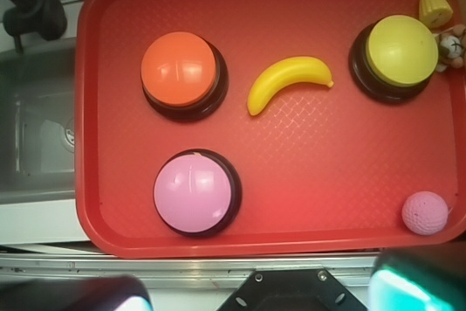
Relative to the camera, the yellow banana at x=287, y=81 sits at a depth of 28.0 cm.
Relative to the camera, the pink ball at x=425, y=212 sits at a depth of 25.7 cm.
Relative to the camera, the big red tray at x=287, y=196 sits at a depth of 28.9 cm.
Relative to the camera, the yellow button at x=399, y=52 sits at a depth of 25.6 cm.
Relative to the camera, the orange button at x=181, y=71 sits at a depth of 25.6 cm.
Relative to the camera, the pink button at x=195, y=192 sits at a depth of 25.3 cm.
